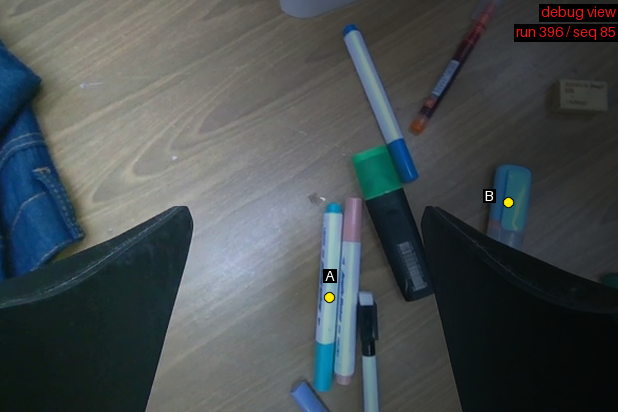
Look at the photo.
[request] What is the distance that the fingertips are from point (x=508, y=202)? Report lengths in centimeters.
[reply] 18.0 centimetres.
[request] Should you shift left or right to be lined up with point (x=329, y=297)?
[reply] Right.
